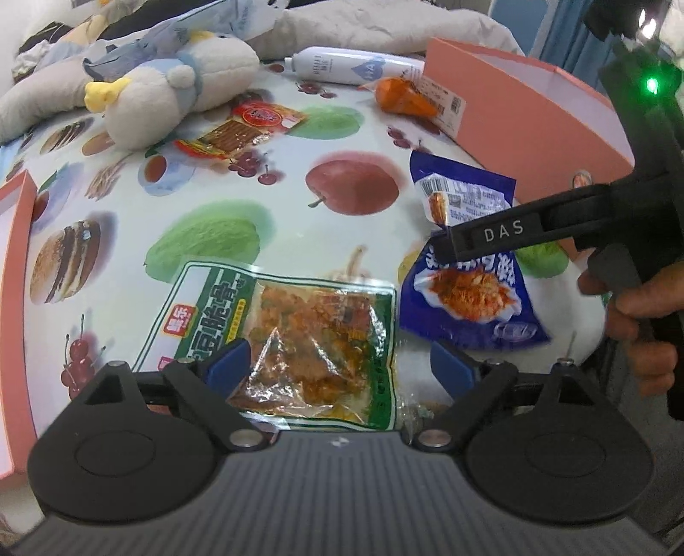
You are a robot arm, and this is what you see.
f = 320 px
### What is the distance between the camera and the white tube seen at (351,64), in inches? Return JSON.
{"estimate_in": 16.4}

### What is the distance between the camera and the plush bird seen at (171,94), in inches? Return JSON.
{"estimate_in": 10.8}

### What is the distance between the camera and the red-orange snack strip seen at (240,133), in inches? Return JSON.
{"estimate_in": 13.2}

